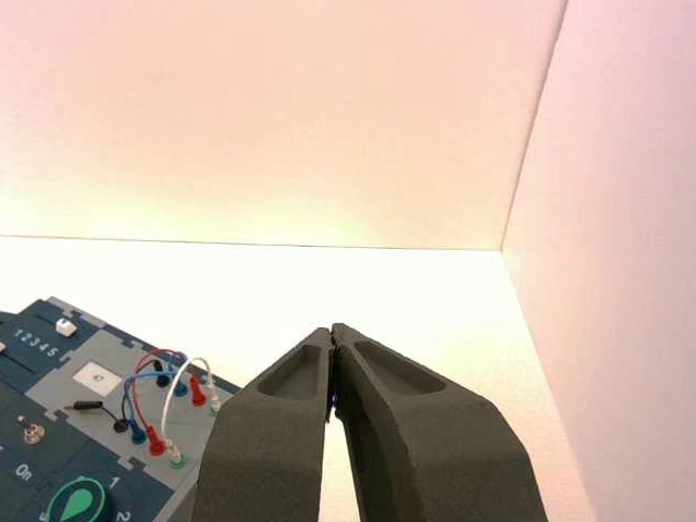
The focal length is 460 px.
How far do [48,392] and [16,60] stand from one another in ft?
1.50

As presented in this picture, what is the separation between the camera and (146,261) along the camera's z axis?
28.21 inches

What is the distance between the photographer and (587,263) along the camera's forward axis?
1.602ft

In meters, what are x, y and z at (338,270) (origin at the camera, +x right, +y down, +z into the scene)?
(-0.016, 0.014, 0.714)

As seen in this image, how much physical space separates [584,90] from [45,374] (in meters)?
0.63

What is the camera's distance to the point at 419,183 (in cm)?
68.4

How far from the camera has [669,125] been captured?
1.240 ft

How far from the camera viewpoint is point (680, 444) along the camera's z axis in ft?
1.18

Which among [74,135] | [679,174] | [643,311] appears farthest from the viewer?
[74,135]

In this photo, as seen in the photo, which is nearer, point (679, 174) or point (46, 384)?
point (679, 174)

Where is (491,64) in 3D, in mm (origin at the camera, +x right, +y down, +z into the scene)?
(173, -241, 586)

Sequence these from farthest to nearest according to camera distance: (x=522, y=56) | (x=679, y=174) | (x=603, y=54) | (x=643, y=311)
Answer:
1. (x=522, y=56)
2. (x=603, y=54)
3. (x=643, y=311)
4. (x=679, y=174)

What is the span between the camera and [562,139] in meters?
0.55

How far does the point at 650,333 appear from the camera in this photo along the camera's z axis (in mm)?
393

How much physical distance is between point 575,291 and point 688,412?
17.8 centimetres

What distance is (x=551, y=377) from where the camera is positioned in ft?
1.82

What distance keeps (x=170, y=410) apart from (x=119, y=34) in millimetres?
470

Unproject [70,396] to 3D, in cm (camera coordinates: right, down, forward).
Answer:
(-27.2, 13.3, 42.5)

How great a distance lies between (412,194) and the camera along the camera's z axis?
2.278ft

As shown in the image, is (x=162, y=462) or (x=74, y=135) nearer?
(x=162, y=462)

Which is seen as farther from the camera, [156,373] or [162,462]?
[156,373]

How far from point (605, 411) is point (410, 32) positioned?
460mm
